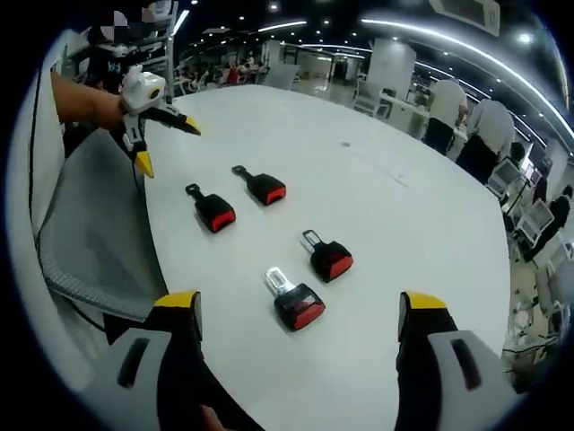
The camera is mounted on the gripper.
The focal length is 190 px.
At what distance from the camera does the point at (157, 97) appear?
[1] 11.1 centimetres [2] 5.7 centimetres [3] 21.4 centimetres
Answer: 3
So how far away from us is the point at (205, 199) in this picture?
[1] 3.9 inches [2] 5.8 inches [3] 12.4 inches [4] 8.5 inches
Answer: 3
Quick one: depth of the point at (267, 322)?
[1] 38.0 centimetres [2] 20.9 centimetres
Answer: 2
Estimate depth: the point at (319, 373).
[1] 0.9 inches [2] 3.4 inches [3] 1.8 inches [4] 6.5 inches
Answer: 4
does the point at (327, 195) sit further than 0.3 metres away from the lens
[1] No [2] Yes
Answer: 2
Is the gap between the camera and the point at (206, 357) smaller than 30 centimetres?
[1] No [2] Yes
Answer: 2
